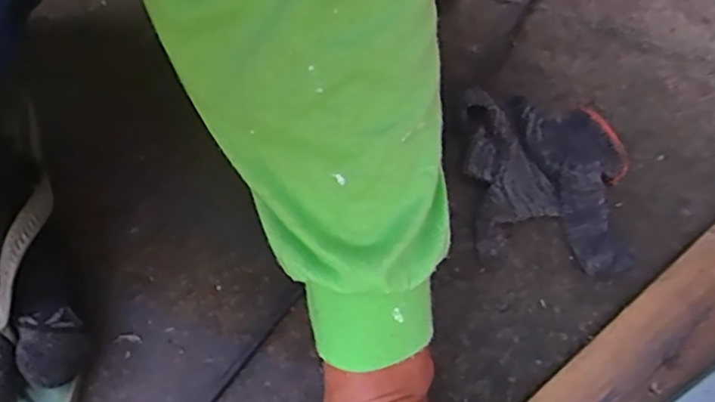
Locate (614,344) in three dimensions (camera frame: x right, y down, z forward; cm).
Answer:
(15.8, 8.8, 36.8)

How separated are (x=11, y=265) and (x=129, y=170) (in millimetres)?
120

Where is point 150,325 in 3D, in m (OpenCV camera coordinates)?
(-0.133, 0.080, 0.385)

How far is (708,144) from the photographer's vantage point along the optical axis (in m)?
0.46

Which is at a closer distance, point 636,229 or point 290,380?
point 290,380

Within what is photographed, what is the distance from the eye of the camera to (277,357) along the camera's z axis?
37.6 cm

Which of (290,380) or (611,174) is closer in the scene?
(290,380)

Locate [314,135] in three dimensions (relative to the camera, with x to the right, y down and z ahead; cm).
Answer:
(-1.8, -2.6, 24.2)

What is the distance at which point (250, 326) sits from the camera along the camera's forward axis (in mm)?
386

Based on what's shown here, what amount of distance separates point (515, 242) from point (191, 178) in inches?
9.32

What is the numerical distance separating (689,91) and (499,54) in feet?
0.50

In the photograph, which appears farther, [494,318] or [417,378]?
[494,318]

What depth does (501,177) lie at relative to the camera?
0.43m

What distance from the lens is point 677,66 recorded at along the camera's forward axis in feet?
1.62

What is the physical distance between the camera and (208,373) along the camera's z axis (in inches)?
14.55

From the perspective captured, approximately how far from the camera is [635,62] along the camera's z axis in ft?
1.63

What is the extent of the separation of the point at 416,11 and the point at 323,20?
0.124 ft

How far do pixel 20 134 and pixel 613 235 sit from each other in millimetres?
427

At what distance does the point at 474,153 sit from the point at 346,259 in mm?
209

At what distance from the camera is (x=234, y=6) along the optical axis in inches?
9.18

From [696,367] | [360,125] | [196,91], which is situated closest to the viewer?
[360,125]

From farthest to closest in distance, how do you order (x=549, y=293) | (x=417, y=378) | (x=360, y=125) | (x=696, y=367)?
(x=549, y=293), (x=696, y=367), (x=417, y=378), (x=360, y=125)

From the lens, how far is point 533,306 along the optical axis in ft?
1.30
